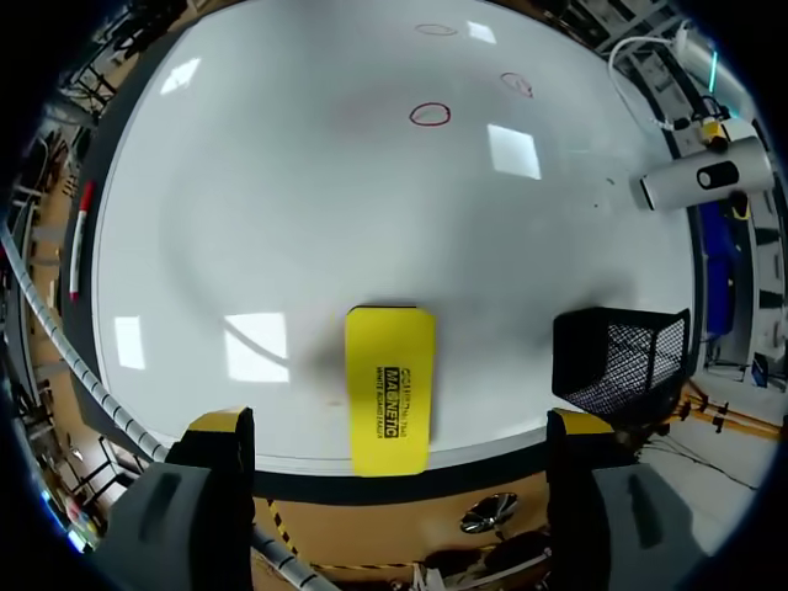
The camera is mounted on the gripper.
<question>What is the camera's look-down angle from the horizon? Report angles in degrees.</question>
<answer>83</answer>
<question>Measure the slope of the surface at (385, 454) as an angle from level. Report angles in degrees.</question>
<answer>3</answer>
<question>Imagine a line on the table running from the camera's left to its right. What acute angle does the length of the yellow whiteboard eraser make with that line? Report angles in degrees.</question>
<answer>89</answer>
